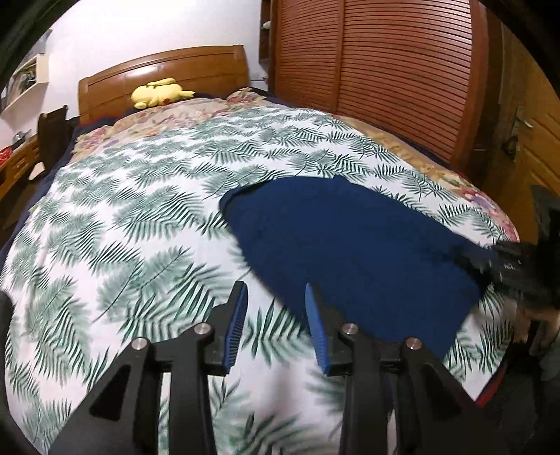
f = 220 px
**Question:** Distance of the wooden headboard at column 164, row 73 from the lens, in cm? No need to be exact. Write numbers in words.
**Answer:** one hundred fifteen centimetres

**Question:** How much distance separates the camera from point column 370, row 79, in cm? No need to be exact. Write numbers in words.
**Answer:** seventy-two centimetres

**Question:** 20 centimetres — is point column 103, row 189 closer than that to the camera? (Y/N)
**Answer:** N

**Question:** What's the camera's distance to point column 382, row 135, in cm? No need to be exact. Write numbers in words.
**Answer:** sixty centimetres

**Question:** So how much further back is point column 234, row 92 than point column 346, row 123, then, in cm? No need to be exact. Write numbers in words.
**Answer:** seventy-two centimetres

